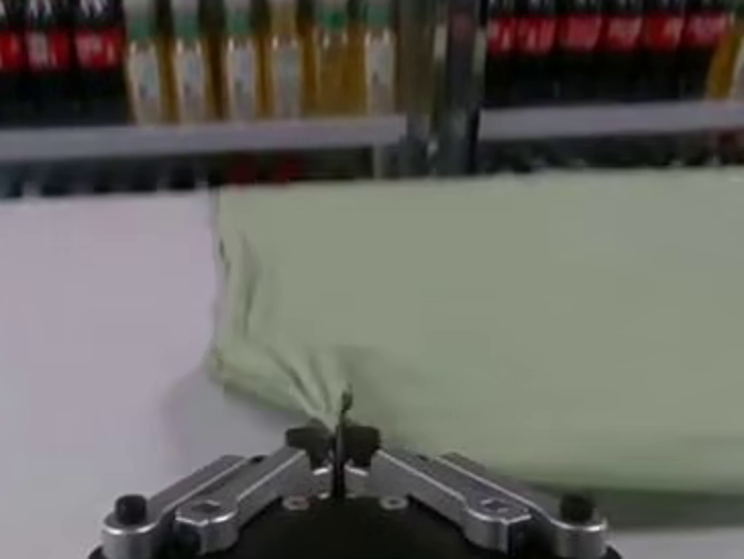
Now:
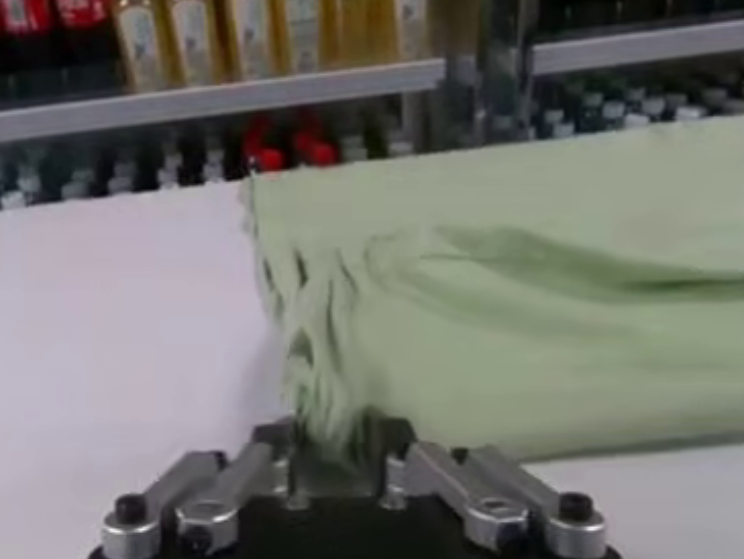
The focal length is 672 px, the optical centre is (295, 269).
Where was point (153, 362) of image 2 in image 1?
[150, 299]
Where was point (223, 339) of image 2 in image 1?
[199, 289]
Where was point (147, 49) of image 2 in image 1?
[150, 91]
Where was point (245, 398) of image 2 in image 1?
[212, 322]
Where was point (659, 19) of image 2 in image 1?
[591, 100]
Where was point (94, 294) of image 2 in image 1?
[107, 258]
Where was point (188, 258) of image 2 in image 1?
[178, 239]
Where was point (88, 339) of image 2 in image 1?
[103, 284]
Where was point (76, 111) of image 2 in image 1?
[83, 137]
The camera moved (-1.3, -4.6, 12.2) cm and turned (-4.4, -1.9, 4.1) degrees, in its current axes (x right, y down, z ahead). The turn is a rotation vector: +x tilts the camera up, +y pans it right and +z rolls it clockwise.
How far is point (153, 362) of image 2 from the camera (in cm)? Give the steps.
In image 1: (150, 299)
Lens distortion: small
With the camera's turn undone = (150, 299) rotated by (4.4, 1.9, -4.1) degrees = (174, 257)
Shift in y = 257 - 362 = -105 px
Pixels from centre = 257 - 269 = -12 px
Depth = (focal length * move down - pixels from centre * move ahead) / shift = (672 * (-4.6) - (-12) * 12.2) / (-105) = (-3091.2 - (-146.4)) / (-105) = -2944.8 / (-105) = 28.0 cm
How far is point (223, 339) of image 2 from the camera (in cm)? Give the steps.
In image 1: (199, 289)
Lens distortion: small
With the camera's turn undone = (199, 289) rotated by (4.4, 1.9, -4.1) degrees = (221, 243)
Shift in y = 243 - 339 = -96 px
Pixels from centre = 243 - 269 = -26 px
Depth = (focal length * move down - pixels from centre * move ahead) / shift = (672 * (-4.6) - (-26) * 12.2) / (-96) = (-3091.2 - (-317.2)) / (-96) = -2774 / (-96) = 28.9 cm
